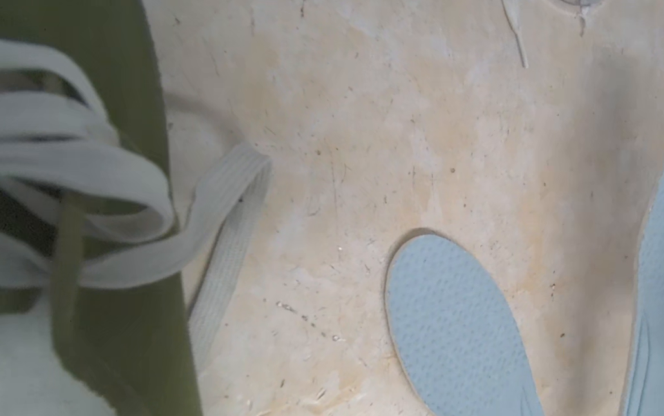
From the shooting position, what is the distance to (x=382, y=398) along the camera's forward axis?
224 mm

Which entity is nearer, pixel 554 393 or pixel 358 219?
pixel 358 219

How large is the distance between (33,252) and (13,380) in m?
0.096

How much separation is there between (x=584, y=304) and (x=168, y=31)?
29.8 cm

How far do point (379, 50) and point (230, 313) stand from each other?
0.144 metres

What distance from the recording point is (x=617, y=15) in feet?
1.080

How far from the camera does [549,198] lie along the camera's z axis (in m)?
0.286

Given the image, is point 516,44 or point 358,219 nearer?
point 358,219

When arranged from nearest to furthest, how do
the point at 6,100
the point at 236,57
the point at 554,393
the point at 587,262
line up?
the point at 6,100 < the point at 236,57 < the point at 554,393 < the point at 587,262

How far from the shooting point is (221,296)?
0.202 m

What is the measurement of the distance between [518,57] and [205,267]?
0.738ft

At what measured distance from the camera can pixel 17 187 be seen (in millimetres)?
105

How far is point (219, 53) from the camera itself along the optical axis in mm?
213

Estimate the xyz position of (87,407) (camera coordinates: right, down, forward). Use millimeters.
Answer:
(-89, 72, 181)

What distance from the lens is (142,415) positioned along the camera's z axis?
0.409 ft

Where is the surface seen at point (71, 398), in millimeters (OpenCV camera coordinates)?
(-93, 67, 180)

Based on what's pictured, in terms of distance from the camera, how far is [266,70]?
0.719ft

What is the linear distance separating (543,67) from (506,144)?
0.210ft

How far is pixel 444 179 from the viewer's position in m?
0.252

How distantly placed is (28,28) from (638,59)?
0.392 m

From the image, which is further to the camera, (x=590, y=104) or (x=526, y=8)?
(x=590, y=104)

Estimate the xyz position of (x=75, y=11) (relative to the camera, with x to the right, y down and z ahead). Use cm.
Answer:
(-6.6, -4.8, 15.2)

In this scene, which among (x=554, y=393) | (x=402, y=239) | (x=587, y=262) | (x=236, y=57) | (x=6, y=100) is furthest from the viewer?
(x=587, y=262)
